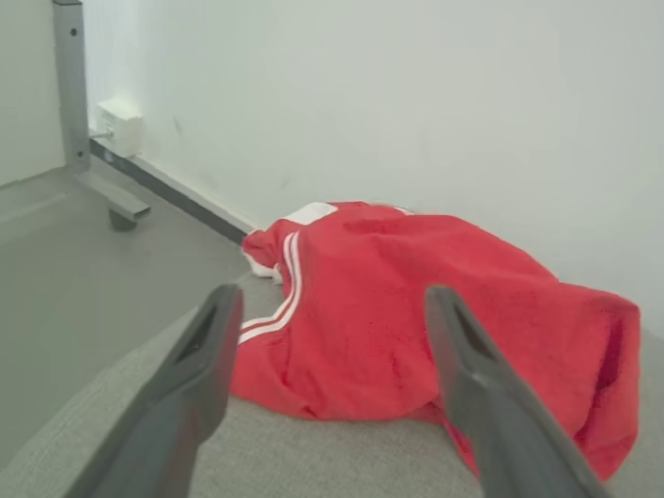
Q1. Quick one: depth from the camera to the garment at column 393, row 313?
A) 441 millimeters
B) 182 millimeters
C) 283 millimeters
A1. C) 283 millimeters

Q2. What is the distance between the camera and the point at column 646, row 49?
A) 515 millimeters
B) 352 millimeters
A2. A) 515 millimeters

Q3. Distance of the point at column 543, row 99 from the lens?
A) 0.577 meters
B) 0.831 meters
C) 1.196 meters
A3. A) 0.577 meters

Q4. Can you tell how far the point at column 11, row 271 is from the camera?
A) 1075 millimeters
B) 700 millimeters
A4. B) 700 millimeters

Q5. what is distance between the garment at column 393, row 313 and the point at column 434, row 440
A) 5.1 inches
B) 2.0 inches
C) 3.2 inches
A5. C) 3.2 inches

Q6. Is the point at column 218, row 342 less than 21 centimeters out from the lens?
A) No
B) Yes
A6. B) Yes

